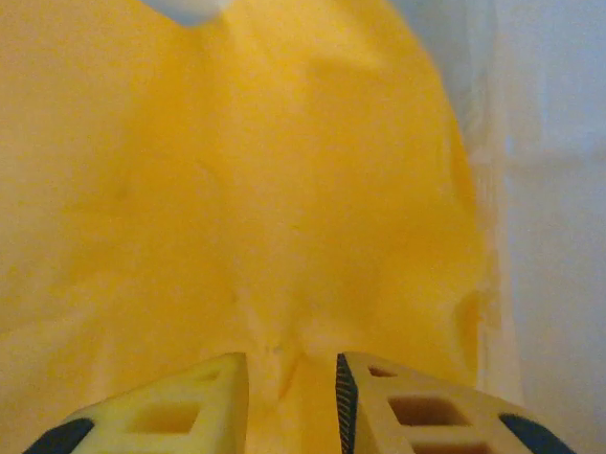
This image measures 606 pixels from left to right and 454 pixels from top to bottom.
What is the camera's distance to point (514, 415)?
2.56 inches

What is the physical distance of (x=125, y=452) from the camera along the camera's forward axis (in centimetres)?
5.7

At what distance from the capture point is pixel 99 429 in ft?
0.20

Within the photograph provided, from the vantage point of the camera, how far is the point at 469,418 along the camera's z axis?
0.06 m

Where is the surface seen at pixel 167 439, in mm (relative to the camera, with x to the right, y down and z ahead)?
(-19, 30, 58)

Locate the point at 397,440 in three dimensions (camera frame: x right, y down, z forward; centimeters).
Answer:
(1.3, 3.0, 5.8)

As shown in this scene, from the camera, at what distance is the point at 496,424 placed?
62 millimetres

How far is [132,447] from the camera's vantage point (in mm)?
57

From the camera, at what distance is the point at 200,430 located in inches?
2.37

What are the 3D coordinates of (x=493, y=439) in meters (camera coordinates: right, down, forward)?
(0.027, 0.030, 0.059)

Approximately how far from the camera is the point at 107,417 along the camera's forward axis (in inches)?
2.48

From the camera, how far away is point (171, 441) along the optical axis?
5.8 centimetres
